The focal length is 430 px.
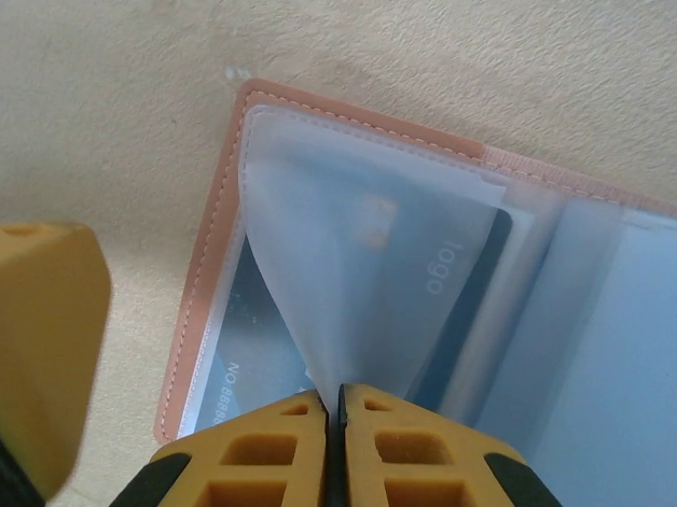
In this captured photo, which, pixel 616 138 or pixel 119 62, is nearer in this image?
pixel 616 138

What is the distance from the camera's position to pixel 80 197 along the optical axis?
12.5cm

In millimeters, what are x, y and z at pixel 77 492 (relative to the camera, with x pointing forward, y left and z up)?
(139, 87, -79)

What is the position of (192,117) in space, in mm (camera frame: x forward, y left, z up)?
(111, 38, 36)

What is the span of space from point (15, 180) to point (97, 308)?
0.09 meters

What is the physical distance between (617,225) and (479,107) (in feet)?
0.12

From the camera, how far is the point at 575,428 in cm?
9.0

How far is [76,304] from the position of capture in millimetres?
64

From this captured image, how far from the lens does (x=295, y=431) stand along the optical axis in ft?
0.23

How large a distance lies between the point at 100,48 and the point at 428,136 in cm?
9.5

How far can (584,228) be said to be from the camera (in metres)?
0.09

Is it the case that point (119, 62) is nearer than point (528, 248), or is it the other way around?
point (528, 248)

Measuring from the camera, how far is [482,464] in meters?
0.06

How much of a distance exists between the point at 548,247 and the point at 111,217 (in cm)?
11.5

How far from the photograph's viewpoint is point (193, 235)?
0.376ft

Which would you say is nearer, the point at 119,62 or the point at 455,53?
the point at 455,53

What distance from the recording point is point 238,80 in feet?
0.35

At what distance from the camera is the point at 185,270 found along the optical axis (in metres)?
0.12

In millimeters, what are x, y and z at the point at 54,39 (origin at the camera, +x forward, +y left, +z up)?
(122, 83, 62)

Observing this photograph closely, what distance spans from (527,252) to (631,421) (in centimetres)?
4.0

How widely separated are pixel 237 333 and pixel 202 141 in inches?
2.02
